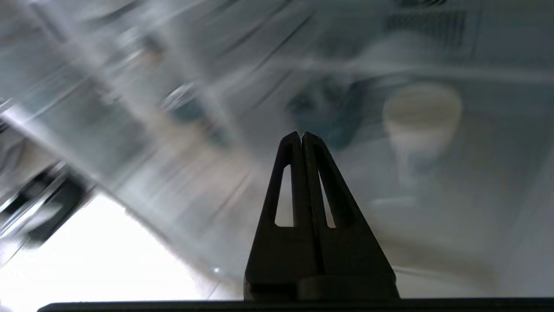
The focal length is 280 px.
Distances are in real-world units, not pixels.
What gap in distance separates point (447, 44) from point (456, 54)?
0.02 m

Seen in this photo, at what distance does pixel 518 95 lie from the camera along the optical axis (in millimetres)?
319

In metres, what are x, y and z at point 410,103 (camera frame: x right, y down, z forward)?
(0.149, -0.058, 0.309)

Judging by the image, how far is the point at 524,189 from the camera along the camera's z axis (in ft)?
0.94

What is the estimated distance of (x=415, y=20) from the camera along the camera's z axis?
1.122 feet

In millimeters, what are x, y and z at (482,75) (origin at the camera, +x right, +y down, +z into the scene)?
(253, -97, 339)

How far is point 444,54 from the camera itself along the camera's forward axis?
0.35 m

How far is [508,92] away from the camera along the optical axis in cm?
32.8

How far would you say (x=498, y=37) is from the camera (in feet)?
0.99

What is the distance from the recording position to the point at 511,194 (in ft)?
0.97

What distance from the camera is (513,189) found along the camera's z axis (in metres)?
0.29

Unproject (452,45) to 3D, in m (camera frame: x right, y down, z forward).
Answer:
(0.214, -0.133, 0.338)

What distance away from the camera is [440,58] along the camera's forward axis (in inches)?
14.05

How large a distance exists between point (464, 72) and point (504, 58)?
4.5cm
